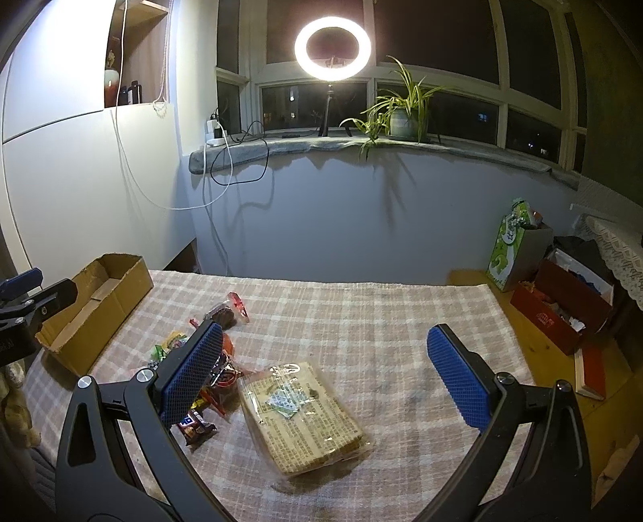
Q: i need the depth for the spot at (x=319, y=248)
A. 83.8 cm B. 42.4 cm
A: A. 83.8 cm
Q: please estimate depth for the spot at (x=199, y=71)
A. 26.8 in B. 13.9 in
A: A. 26.8 in
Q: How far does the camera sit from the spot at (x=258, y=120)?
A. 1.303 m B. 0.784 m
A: A. 1.303 m
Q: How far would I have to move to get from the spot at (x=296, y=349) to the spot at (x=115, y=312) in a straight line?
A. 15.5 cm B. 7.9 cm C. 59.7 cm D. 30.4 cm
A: D. 30.4 cm
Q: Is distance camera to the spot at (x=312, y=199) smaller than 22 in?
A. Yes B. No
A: B. No
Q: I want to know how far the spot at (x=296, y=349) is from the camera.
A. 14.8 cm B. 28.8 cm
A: B. 28.8 cm
